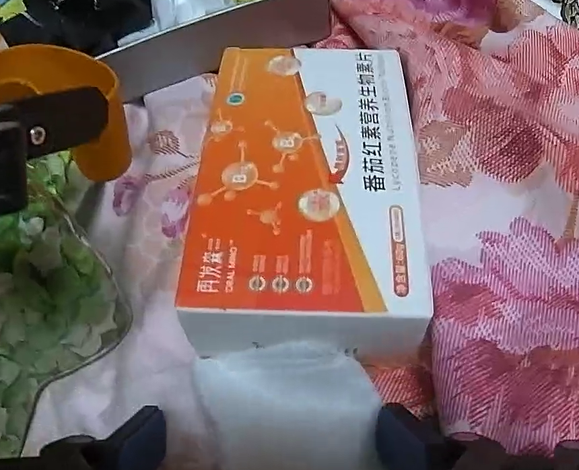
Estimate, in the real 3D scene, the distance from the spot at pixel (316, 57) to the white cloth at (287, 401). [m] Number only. 0.14
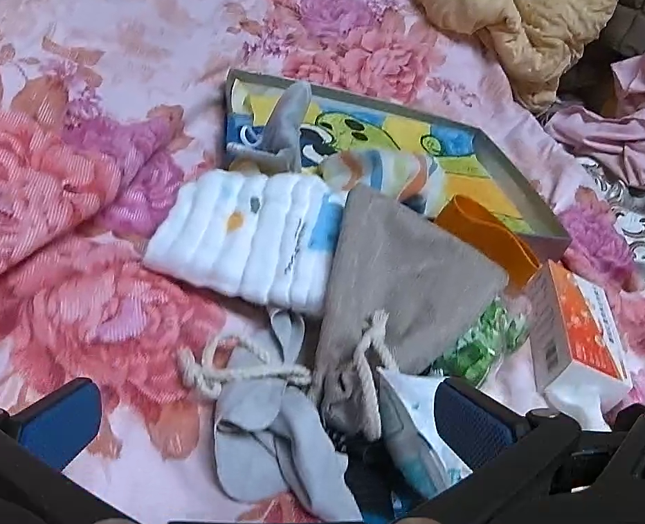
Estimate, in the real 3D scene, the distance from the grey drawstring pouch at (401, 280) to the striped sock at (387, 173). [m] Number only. 0.15
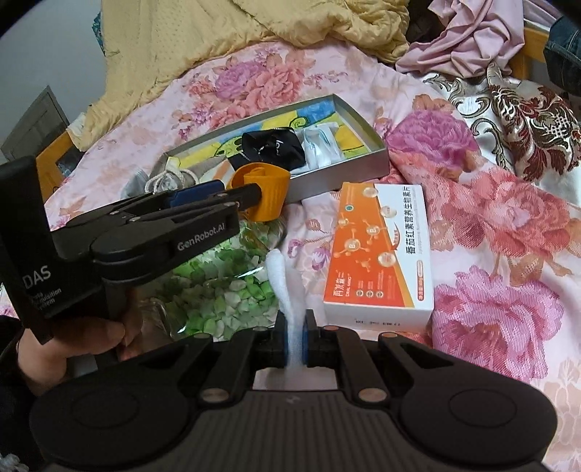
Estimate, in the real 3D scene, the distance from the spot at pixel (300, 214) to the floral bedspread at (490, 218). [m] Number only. 0.20
